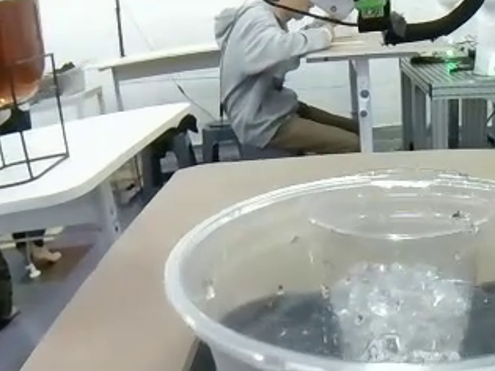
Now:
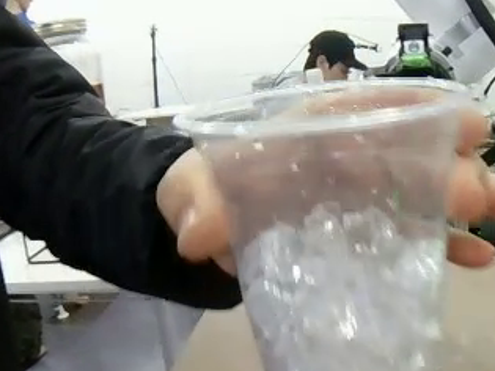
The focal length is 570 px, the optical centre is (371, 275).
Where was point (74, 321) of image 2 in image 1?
[47, 278]
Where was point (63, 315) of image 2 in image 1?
[35, 273]
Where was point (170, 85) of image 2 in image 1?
[135, 34]
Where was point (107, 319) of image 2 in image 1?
[80, 274]
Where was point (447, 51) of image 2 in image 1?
out of view
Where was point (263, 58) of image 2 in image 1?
out of view
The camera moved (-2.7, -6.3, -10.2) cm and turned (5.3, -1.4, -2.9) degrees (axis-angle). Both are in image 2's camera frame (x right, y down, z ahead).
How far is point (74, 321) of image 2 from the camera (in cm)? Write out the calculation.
Match in image 1: (47, 278)
Lens distortion: too large to triangulate
Estimated depth ≈ 254.8 cm
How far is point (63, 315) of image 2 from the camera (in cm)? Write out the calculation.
Match in image 1: (35, 273)
Lens distortion: too large to triangulate
Estimated depth ≈ 259.7 cm
